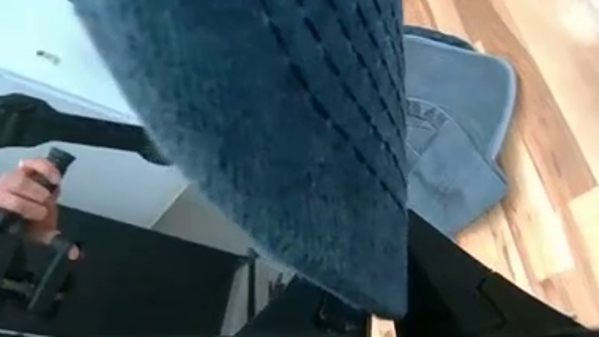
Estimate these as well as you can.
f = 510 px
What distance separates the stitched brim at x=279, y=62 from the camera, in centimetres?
6.0 centimetres
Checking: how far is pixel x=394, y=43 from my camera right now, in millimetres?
74 millimetres
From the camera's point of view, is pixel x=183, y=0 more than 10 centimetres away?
nope
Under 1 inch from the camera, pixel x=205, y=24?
nope
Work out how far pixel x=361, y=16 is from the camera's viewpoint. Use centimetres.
6.7 centimetres
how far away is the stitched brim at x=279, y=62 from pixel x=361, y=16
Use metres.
0.015 metres
